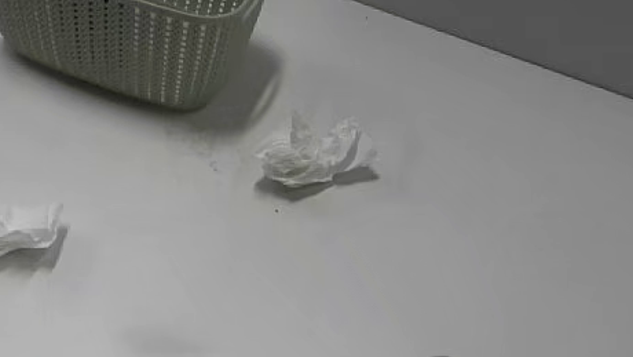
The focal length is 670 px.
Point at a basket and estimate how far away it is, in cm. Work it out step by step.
Position in the image: (163, 44)
Opposite edges: (6, 40), (248, 40)
Size in pixels = 248 − 6 = 242 px
Real size ≈ 18.0 cm
Distance from the camera = focal length × real size ÷ size in pixels = 670 × 18.0 ÷ 242 = 49.8 cm
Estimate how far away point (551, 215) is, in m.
0.523
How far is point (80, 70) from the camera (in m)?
0.505
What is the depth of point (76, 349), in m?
0.386
